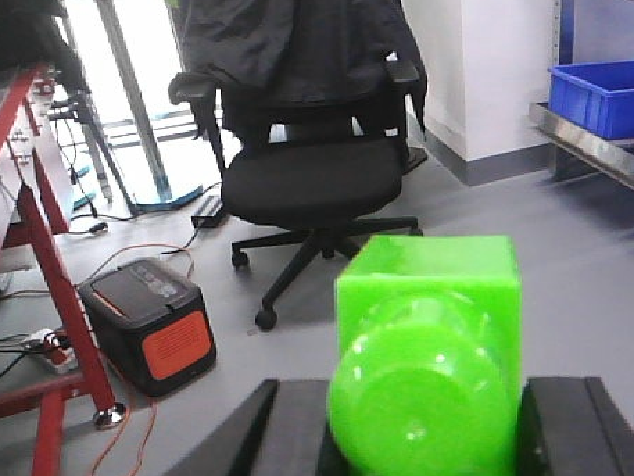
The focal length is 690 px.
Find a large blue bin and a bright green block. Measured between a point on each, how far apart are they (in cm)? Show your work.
Large blue bin: pixel (604, 96), depth ≈ 206.2 cm
Bright green block: pixel (425, 387), depth ≈ 9.0 cm
Gap across the image ≈ 69.2 cm
Depth gap = 206.2 − 9.0 = 197.2 cm
Straight-line distance = √(gap across the image² + depth gap²) = √(69.2² + 197.2²) = 209.0 cm
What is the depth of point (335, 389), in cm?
9.4
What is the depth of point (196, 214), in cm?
252.5
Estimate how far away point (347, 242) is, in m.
2.107
